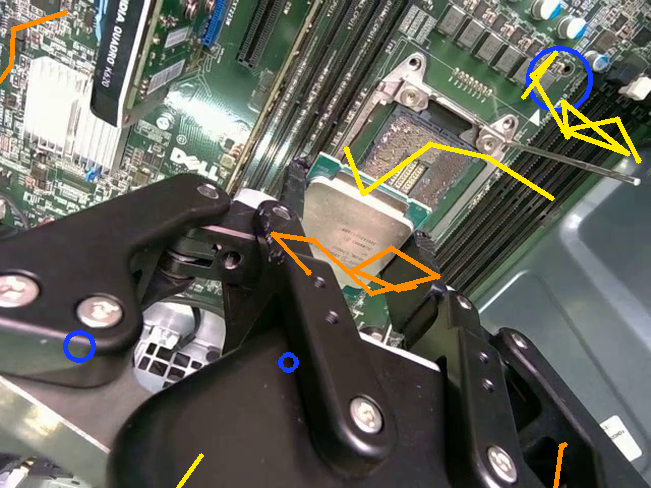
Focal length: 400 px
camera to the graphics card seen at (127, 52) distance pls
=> 11.8 cm.
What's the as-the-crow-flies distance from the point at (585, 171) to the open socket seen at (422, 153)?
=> 8.6 cm.
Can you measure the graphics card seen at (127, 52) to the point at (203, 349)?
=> 24.1 cm.
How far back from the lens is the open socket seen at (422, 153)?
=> 20.3 cm.
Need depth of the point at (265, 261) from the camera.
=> 10.0 cm.
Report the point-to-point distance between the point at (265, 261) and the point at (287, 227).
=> 1.3 cm.
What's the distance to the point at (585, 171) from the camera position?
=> 20.7 cm.
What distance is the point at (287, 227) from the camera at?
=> 10.8 cm.
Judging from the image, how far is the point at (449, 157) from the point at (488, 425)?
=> 15.3 cm.
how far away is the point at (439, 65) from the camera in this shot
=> 18.2 cm.
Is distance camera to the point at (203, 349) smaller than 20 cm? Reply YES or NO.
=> NO.
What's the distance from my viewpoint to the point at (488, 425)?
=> 7.6 cm.
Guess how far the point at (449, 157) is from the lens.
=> 20.4 cm.
